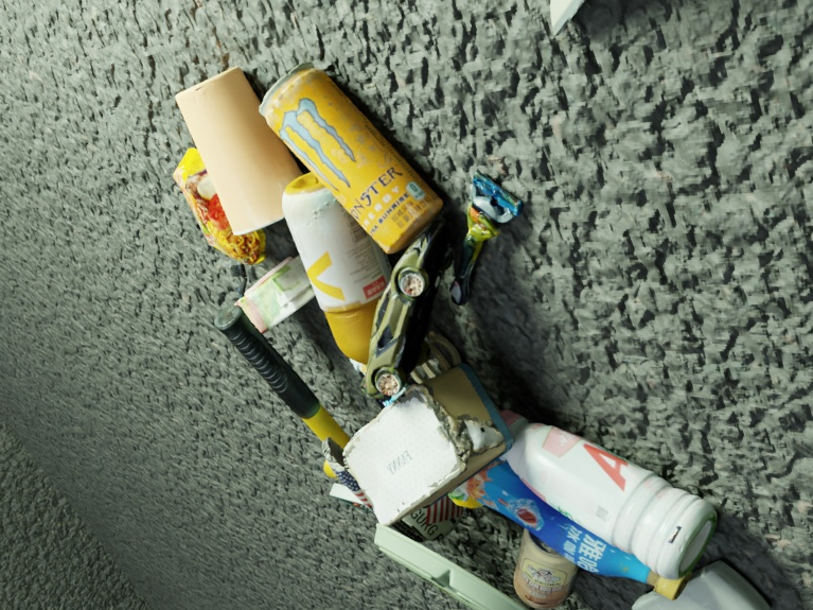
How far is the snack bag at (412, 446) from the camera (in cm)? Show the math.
Opposite edges: (358, 484), (450, 429)
True size ≈ 10.3 cm
Apparent size = √((450 − 358)² + (484 − 429)²) = 107 px
Focal length ≈ 970 px
Distance from the camera = focal length × true size / apparent size = 970 × 10.3 / 107 = 93.4 cm
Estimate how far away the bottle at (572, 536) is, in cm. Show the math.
Opposite edges: (472, 477), (681, 590)
True size ≈ 20.6 cm
Apparent size = √((681 − 472)² + (590 − 477)²) = 238 px
Distance from the camera = focal length × true size / apparent size = 970 × 20.6 / 238 = 84.0 cm
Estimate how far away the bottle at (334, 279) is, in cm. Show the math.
Opposite edges: (287, 186), (367, 361)
True size ≈ 16.1 cm
Apparent size = √((367 − 287)² + (361 − 186)²) = 192 px
Distance from the camera = focal length × true size / apparent size = 970 × 16.1 / 192 = 81.3 cm
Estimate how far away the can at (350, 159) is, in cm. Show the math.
Opposite edges: (279, 79), (419, 232)
True size ≈ 15.6 cm
Apparent size = √((419 − 279)² + (232 − 79)²) = 207 px
Distance from the camera = focal length × true size / apparent size = 970 × 15.6 / 207 = 73.1 cm
